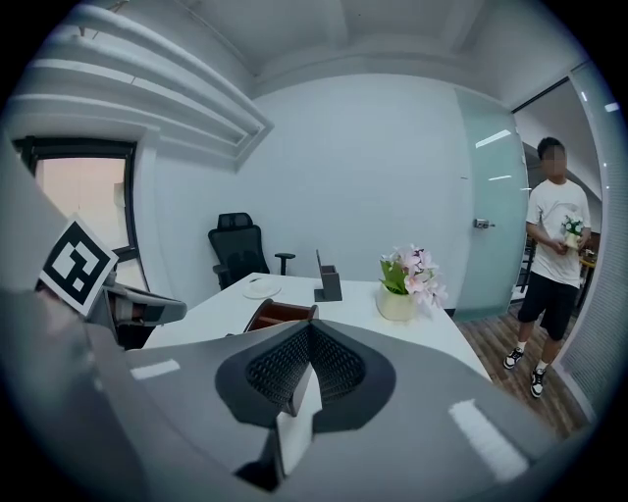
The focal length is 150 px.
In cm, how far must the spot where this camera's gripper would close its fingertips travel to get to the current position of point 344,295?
42.5

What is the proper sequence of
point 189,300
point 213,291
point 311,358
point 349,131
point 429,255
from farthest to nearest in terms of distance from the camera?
point 213,291 > point 349,131 > point 189,300 > point 429,255 > point 311,358

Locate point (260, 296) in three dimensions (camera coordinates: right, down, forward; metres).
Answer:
(-0.190, 0.169, 0.489)

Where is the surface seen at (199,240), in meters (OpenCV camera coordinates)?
(-1.001, -0.068, 1.100)

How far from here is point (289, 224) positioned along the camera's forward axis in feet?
4.595

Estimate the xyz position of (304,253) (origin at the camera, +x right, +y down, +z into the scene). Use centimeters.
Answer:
(-9.6, 4.7, 141.8)

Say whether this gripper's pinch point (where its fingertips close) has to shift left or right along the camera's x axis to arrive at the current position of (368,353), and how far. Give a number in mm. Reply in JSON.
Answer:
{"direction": "right", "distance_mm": 33}

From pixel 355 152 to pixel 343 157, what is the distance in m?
0.111

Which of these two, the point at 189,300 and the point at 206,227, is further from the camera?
the point at 206,227

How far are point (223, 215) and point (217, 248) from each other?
1.069ft

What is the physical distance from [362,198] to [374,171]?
0.259m

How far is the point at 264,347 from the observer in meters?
0.067

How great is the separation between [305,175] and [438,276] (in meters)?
1.272

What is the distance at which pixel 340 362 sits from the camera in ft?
0.225

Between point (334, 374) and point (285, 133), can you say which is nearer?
point (334, 374)

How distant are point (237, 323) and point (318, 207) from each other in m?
1.130

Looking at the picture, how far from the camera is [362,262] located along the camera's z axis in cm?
129.2

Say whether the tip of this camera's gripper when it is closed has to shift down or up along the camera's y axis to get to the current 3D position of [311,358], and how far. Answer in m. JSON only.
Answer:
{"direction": "down", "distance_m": 0.028}

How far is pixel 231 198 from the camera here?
1428mm

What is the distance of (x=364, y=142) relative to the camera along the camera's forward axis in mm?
1080

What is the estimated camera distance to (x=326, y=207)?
4.203 feet

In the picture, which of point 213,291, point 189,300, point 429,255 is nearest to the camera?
point 429,255

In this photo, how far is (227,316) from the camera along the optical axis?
384 millimetres

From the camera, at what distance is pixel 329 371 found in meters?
0.076

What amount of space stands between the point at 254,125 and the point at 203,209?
0.997m

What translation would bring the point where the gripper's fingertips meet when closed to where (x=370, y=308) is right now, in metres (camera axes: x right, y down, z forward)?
(0.177, 0.129, 0.310)
